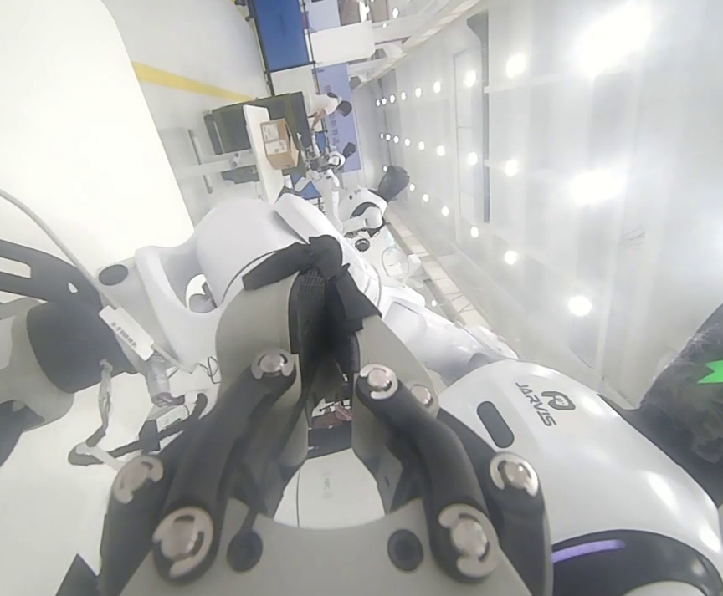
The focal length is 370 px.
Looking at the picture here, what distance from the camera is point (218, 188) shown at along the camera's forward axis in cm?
292.7

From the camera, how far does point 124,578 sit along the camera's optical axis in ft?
0.196

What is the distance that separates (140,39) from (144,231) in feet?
7.476

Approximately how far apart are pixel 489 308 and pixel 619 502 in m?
6.261

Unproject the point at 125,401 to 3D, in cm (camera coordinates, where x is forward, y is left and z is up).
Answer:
(50.3, 33.0, -14.3)

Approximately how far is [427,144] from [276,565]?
755.3cm

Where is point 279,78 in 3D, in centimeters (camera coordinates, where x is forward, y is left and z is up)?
(572.0, 131.3, 349.8)

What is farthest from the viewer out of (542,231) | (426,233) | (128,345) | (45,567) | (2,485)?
(426,233)

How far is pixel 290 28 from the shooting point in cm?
539.8

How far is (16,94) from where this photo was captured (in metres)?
0.397

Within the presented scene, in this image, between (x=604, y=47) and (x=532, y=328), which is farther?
(x=532, y=328)

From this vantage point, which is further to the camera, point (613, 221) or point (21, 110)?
point (613, 221)

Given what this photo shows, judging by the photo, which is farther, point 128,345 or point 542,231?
point 542,231

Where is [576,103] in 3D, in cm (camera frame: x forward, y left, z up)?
(455.7, -254.2, 233.4)

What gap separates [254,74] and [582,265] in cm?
525.5

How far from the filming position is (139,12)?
2.136 meters

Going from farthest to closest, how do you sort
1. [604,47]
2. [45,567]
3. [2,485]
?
[604,47] > [45,567] > [2,485]

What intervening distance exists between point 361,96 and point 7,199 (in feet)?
22.866

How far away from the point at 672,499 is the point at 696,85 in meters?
4.645

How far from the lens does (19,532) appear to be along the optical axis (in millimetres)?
324

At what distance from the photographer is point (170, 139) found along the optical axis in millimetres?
2269

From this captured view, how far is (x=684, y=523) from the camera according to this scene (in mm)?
388

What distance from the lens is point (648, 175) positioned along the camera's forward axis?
13.306ft
